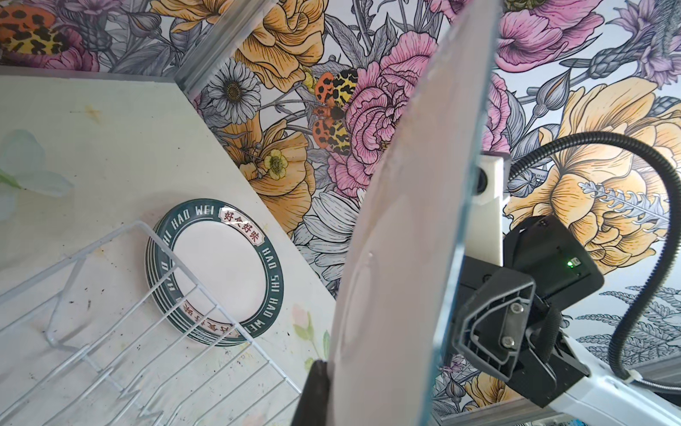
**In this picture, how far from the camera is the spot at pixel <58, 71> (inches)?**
The depth is 15.8 inches.

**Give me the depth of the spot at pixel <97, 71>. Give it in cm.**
About 46.0 centimeters from the camera.

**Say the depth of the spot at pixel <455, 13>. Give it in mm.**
488 millimeters from the camera.

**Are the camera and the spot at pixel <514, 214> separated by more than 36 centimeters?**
Yes

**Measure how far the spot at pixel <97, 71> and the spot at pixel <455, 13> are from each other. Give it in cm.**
About 59.1 centimeters apart.

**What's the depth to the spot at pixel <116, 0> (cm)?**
The camera is 38.1 centimeters from the spot at pixel <116, 0>.

